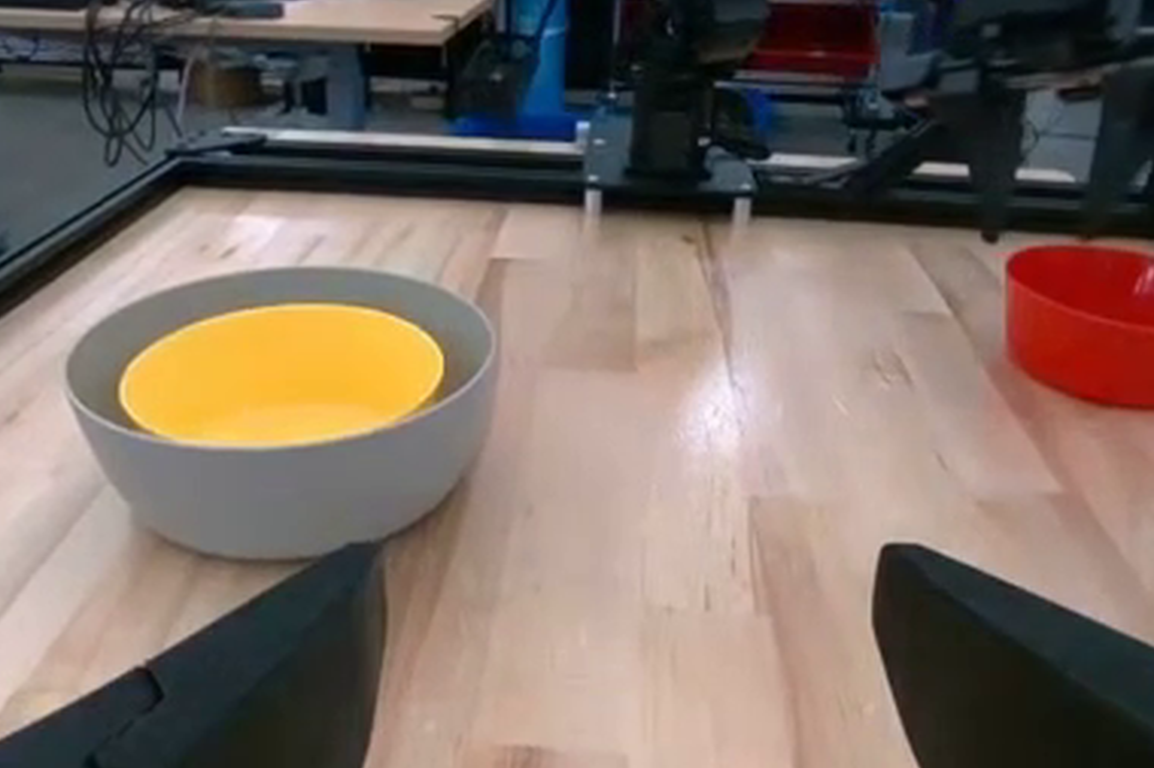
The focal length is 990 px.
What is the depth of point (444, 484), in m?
0.37
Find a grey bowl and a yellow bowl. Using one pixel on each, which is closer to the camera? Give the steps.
Grey bowl: pixel (268, 502), depth ≈ 32.2 cm
Yellow bowl: pixel (308, 371), depth ≈ 42.4 cm
Compare the depths: 32.2 < 42.4
Closer: grey bowl
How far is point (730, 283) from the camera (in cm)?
60.2
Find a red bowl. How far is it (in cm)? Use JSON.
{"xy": [1137, 299], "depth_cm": 53.4}
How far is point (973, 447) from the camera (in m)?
0.44
